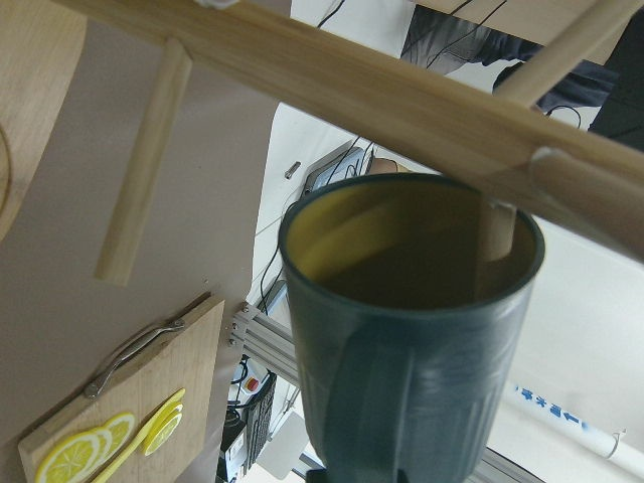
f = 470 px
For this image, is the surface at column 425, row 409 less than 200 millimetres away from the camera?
Yes
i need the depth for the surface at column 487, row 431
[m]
0.149
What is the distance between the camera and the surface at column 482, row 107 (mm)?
117
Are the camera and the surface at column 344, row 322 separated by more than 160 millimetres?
No
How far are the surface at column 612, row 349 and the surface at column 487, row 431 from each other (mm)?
2672
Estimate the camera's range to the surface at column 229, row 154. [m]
0.448
